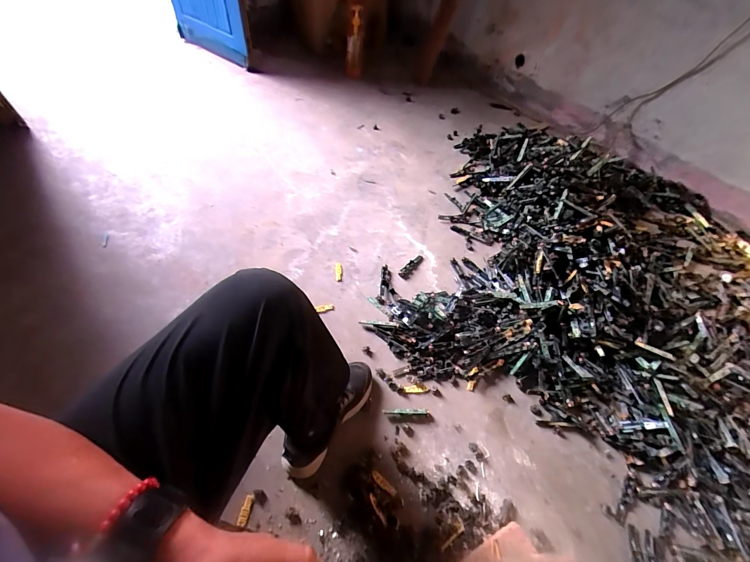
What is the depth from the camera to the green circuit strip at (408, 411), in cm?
76.8
